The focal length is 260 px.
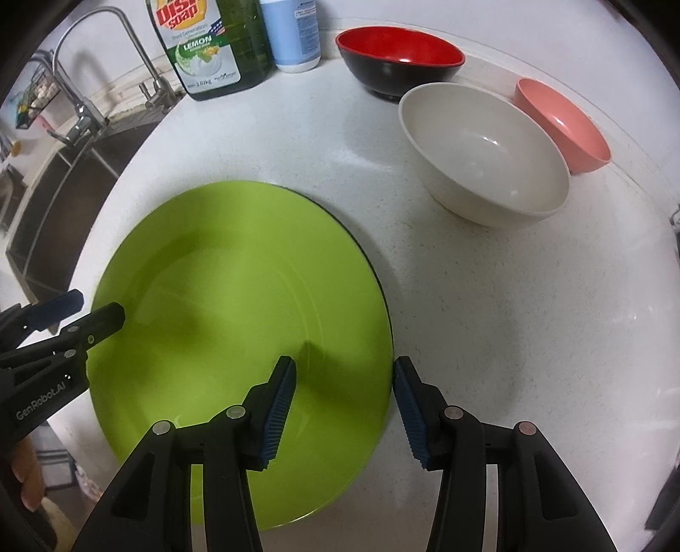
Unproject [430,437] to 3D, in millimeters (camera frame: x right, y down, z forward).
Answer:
(26, 44, 67)

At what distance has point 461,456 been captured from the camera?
0.06 m

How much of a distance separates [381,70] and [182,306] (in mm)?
226

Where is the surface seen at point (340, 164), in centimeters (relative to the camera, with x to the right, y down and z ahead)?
(-0.2, -9.6, 18.1)

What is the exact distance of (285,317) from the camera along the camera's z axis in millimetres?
126

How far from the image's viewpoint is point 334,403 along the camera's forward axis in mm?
108

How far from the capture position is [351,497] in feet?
0.39

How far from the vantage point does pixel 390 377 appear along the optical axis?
10.5cm

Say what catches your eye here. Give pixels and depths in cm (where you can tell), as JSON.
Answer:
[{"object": "white speckled bench", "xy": [488, 306], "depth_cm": 14.7}, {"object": "green dish-soap bottle", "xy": [212, 46]}, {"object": "small pink bowl", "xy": [560, 123]}, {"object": "round lime-green plastic plate", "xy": [238, 322], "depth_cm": 13.0}, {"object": "cream round bowl", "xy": [485, 153], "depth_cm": 17.9}, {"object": "pale blue bottle", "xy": [293, 33]}]

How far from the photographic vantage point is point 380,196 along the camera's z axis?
17.1cm

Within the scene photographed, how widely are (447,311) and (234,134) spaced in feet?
0.78

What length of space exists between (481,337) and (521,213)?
3.01 inches

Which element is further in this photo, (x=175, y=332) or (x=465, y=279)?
(x=465, y=279)

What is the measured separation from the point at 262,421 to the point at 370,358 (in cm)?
5.3

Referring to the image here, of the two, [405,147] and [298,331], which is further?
[405,147]

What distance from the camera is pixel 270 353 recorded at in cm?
12.3

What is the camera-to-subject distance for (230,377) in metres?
0.12
